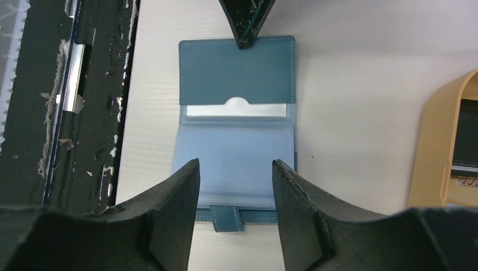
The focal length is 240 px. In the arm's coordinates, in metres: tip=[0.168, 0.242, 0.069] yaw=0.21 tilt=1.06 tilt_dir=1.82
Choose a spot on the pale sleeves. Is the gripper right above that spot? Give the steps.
Pale sleeves: at (237, 158)
Where the gripper would land: (239, 167)
Error right in the image ≈ -0.003 m
Error up in the image ≈ 0.007 m
Image right, in the arm's axes = (cos(yaw), sin(yaw)) = (cos(0.21), sin(0.21)) = (0.978, 0.208)
Image up, in the arm's axes = (-sin(yaw), cos(yaw)) = (-0.208, 0.978)
Move = error right × image right + error up × image up = -0.003 × (0.978, 0.208) + 0.007 × (-0.208, 0.978) = (-0.004, 0.006) m
Target = tip + move = (0.168, 0.242) + (-0.004, 0.006) = (0.164, 0.248) m
Distance to move = √((-0.004)² + 0.006²) = 0.007 m
Lined up (within 0.02 m)? 0.007 < 0.02, so yes
